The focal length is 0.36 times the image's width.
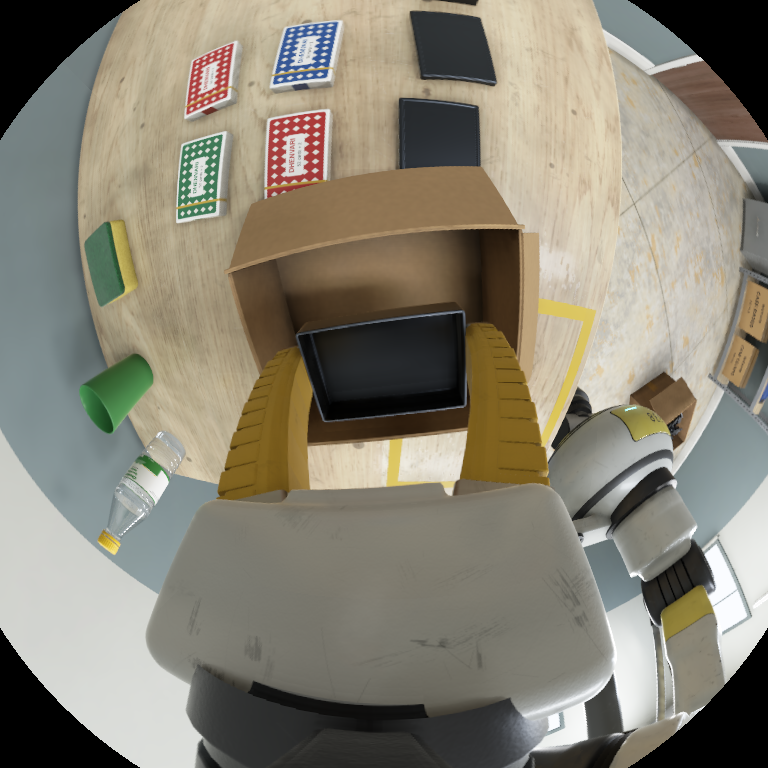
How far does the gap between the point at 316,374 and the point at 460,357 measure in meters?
0.09

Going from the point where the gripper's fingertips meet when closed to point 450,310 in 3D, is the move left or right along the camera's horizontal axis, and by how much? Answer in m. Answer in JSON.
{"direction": "right", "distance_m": 0.035}

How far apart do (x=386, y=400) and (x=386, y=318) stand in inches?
2.56

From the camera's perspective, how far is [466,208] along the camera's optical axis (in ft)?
0.45

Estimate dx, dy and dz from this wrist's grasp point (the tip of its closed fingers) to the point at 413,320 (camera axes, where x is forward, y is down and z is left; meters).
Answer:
(-0.006, -0.020, -0.017)

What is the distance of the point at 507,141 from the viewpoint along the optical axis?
0.522 feet

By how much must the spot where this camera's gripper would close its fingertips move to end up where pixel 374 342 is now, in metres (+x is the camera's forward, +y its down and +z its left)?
(0.002, -0.008, 0.007)

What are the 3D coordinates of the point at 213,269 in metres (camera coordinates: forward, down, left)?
(0.225, -0.116, 0.173)

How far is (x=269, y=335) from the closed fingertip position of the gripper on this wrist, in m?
0.10

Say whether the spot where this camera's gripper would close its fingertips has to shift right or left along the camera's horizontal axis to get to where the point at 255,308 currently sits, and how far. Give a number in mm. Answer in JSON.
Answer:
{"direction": "left", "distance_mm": 96}

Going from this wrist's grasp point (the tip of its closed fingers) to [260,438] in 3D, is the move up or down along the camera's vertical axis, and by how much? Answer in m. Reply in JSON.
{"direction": "down", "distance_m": 0.037}

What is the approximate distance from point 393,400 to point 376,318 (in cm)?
6.4

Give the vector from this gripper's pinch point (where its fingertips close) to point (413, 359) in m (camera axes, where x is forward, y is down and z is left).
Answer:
(0.007, 0.002, -0.018)

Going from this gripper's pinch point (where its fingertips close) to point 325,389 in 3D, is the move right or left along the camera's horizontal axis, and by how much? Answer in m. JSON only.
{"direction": "left", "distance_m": 0.041}

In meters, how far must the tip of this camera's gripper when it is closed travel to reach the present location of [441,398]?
0.05

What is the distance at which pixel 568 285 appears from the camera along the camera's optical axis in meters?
0.23

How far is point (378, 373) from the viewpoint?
0.18 meters

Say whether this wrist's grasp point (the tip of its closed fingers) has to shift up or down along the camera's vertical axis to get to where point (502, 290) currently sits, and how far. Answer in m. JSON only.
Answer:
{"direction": "up", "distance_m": 0.052}

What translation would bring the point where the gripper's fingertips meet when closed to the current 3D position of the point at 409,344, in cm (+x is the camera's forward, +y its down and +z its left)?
(0.2, -0.7, -1.5)

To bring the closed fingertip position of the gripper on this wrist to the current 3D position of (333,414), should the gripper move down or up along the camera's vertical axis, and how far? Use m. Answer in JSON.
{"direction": "down", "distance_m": 0.039}
